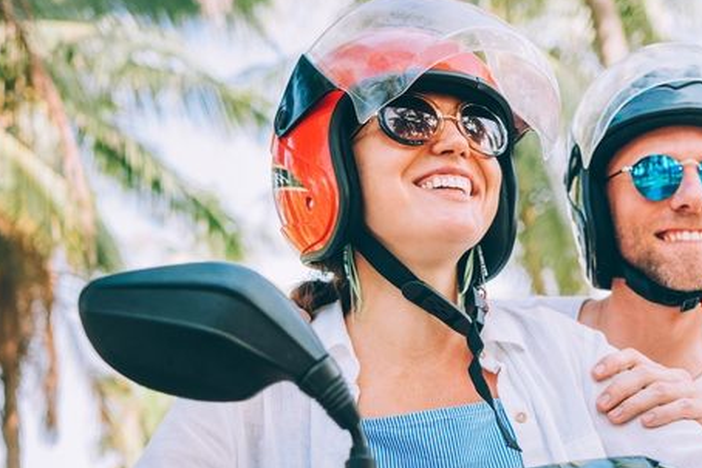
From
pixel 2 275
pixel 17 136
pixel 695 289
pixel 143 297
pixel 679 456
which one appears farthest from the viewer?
pixel 2 275

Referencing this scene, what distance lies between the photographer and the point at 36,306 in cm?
1623

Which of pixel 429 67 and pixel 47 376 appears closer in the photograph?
pixel 429 67

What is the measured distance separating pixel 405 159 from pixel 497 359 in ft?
1.24

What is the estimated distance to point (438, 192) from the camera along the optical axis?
2487 millimetres

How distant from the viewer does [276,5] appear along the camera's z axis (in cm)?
1793

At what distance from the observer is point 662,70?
398cm

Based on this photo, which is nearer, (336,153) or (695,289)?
(336,153)

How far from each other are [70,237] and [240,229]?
4.71 meters

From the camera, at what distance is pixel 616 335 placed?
4092 millimetres

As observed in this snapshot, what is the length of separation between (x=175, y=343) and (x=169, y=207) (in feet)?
50.1

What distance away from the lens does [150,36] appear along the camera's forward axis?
16.5 meters

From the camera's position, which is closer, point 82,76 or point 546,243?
point 546,243

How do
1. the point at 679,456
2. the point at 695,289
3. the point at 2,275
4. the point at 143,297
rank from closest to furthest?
the point at 143,297
the point at 679,456
the point at 695,289
the point at 2,275

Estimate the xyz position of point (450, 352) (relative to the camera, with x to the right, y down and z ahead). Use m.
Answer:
(0.18, 0.21, 2.58)

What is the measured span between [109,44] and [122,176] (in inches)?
58.8

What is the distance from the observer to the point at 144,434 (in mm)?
18237

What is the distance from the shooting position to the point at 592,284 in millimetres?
4216

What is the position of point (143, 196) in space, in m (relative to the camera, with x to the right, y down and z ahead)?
(-2.37, -0.42, 16.74)

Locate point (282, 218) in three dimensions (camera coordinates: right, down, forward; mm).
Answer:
(-124, -27, 2652)

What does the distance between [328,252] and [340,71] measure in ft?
1.03

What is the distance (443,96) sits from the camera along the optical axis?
2504 millimetres

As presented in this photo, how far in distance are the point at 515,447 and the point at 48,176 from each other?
10538 millimetres
